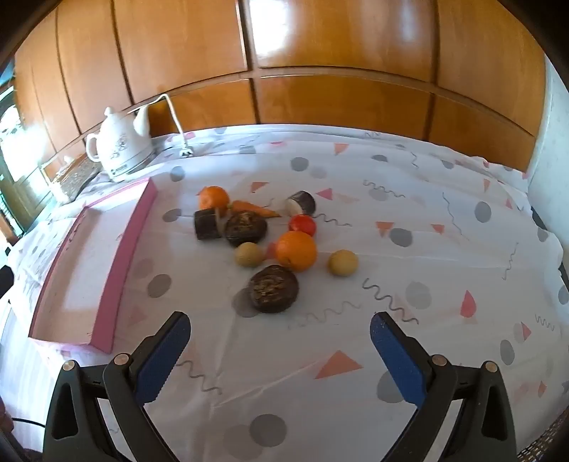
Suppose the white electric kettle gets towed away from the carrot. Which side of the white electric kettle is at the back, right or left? right
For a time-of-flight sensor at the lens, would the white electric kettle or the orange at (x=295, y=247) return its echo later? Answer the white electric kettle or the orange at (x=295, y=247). the white electric kettle
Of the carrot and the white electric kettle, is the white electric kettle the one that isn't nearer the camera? yes
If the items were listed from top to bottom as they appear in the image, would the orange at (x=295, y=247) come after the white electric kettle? yes
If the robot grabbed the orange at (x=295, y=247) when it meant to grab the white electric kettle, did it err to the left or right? right
